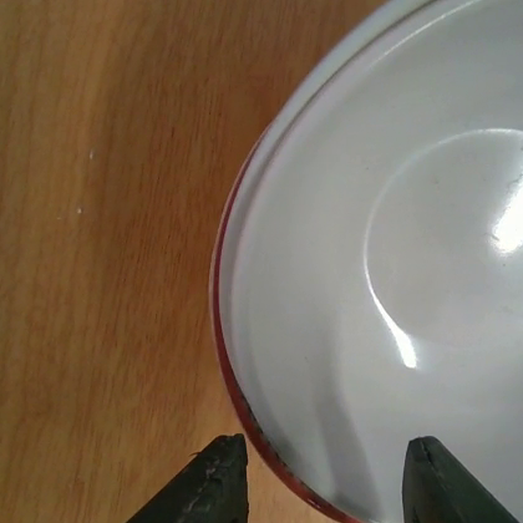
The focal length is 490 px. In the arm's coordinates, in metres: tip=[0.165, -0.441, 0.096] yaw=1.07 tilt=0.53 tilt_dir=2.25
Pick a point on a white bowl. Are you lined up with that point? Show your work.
White bowl: pixel (432, 250)
Spot straight below the gripper: (317, 451)
Gap right in the picture ≈ 0.031 m
Gap up in the picture ≈ 0.045 m
Picture right, in the arm's axes = (cos(yaw), sin(yaw)) = (cos(1.07), sin(1.07)) = (0.480, 0.877)
Picture up, in the arm's axes = (-sin(yaw), cos(yaw)) = (-0.877, 0.480)
Move = gap right · picture right + gap up · picture up = 0.031 · (0.480, 0.877) + 0.045 · (-0.877, 0.480) = (-0.025, 0.049) m
Target = tip + move = (0.165, -0.441) + (-0.025, 0.049) = (0.140, -0.392) m
Distance to move = √((-0.025)² + 0.049²) = 0.055 m
Lined up (within 0.02 m)? 0.055 ≥ 0.02, so no
